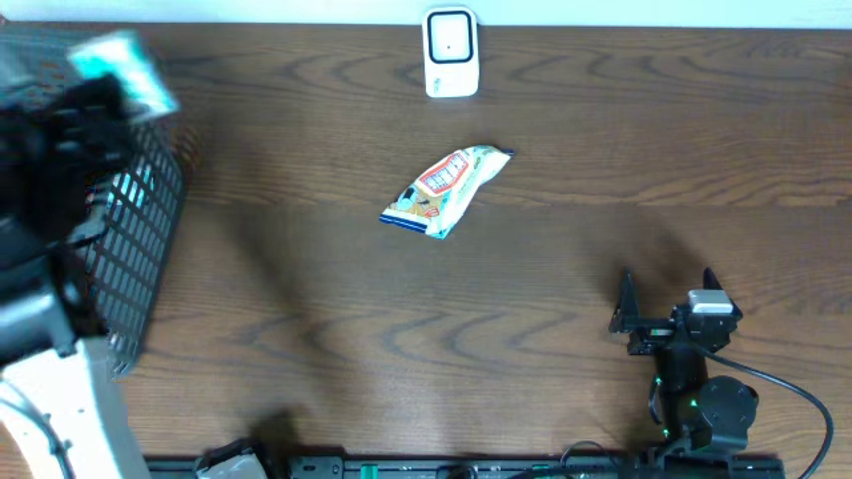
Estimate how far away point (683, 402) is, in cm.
63.3
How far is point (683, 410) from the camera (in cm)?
63.1
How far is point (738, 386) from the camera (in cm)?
60.0
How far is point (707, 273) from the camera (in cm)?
74.6
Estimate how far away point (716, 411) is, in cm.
58.9
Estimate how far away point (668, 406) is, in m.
0.677
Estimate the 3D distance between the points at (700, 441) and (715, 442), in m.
0.027
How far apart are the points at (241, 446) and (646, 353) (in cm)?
49.2
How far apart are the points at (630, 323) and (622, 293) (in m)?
0.063
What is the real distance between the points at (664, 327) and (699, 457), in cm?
14.0
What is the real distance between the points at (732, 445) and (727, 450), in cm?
2.0
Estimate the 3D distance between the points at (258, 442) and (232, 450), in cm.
3.1
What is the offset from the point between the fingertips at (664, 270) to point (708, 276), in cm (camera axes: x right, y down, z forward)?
4.7, 0.6, -1.8
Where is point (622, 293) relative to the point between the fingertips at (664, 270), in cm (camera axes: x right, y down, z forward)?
-5.4, 2.8, -0.3
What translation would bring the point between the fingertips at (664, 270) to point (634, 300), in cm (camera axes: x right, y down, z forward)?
-5.3, 3.2, -4.2
